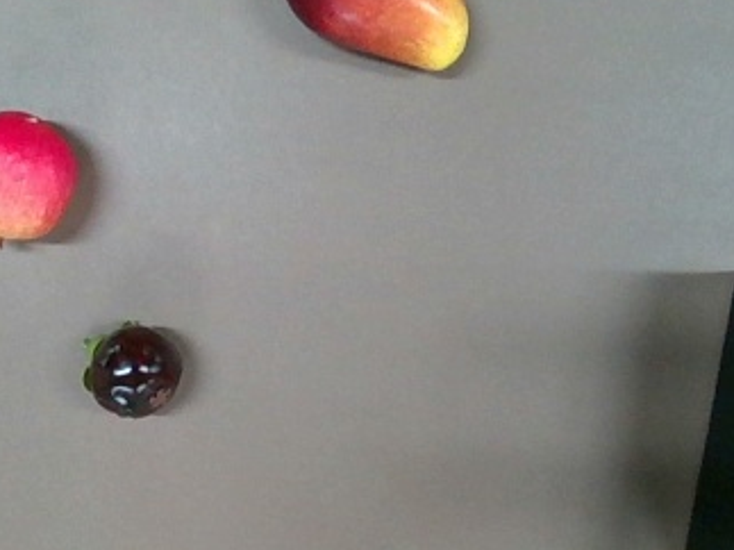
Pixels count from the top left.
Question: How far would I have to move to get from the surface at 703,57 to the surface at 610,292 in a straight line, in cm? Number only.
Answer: 15.6

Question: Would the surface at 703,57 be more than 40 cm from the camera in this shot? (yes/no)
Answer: yes

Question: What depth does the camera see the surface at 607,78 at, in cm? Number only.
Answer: 59.0

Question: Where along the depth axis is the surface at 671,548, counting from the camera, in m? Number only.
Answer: 0.618

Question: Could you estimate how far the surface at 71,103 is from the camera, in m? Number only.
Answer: 0.584

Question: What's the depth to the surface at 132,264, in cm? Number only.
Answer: 59.2

